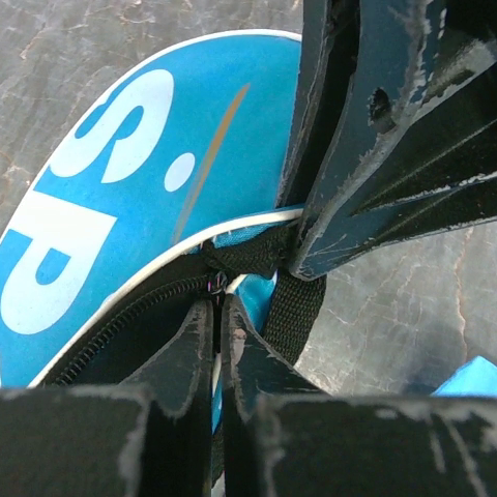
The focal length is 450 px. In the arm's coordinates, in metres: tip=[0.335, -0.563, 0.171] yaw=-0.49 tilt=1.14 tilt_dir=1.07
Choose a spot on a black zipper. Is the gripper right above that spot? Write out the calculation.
Black zipper: at (209, 284)
Going straight down, the gripper lands at: (215, 336)
Error right in the image ≈ -0.002 m
Error up in the image ≈ 0.004 m
Image right, in the arm's axes = (cos(yaw), sin(yaw)) = (cos(-0.49), sin(-0.49)) = (0.882, -0.471)
Image up, in the arm's axes = (-sin(yaw), cos(yaw)) = (0.471, 0.882)
Move = error right * image right + error up * image up = -0.002 * (0.882, -0.471) + 0.004 * (0.471, 0.882) = (0.000, 0.004) m
Target = tip + move = (0.335, -0.563) + (0.000, 0.004) = (0.335, -0.559) m
Length of the move = sqrt(0.000^2 + 0.004^2) = 0.004 m
Lined up (within 0.02 m)? 0.004 < 0.02, so yes
